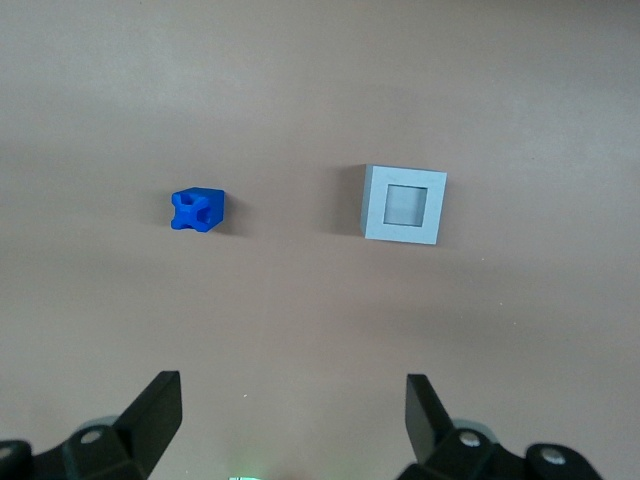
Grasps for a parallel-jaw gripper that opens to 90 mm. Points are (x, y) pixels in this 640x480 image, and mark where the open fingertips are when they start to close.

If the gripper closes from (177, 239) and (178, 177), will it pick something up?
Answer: Yes

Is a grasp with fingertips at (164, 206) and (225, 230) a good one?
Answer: Yes

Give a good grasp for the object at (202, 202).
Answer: [[174, 187], [213, 234]]

